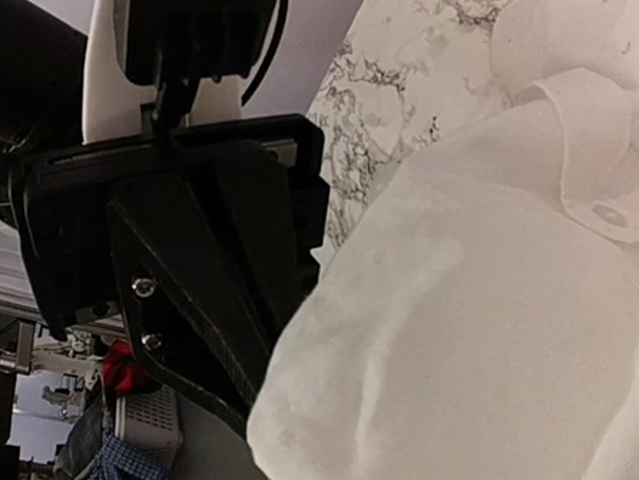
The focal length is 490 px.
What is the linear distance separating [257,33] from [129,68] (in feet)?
0.10

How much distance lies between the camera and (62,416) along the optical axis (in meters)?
3.27

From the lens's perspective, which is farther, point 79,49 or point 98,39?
point 79,49

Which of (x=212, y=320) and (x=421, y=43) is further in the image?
(x=421, y=43)

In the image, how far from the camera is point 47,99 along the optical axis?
0.17 meters

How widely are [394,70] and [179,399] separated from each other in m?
0.63

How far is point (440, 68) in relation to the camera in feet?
1.20

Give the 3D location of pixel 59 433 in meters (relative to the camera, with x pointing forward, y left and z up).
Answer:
(3.214, 1.987, -1.461)

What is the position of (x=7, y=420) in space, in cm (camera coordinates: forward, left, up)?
(91.2, 70.5, -40.4)

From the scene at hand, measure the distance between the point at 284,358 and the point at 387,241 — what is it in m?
0.03

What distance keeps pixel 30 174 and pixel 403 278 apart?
0.331 feet

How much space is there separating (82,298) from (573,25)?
0.25 meters

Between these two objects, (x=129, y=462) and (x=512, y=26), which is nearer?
(x=512, y=26)

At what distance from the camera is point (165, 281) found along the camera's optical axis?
113mm

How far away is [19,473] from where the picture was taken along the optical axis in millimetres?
2672

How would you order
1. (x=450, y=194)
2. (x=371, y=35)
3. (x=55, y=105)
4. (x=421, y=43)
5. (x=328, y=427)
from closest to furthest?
(x=328, y=427)
(x=450, y=194)
(x=55, y=105)
(x=421, y=43)
(x=371, y=35)

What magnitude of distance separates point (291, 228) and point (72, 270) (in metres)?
0.07

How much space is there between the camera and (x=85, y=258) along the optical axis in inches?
5.21

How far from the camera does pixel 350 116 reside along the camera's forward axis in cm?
48.6

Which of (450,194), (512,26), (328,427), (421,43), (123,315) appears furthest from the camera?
(421,43)

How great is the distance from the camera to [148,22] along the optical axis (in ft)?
0.31

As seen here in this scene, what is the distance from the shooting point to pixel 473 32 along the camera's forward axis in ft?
1.11

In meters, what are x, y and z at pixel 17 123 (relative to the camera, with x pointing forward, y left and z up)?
(0.166, 0.119, 0.045)
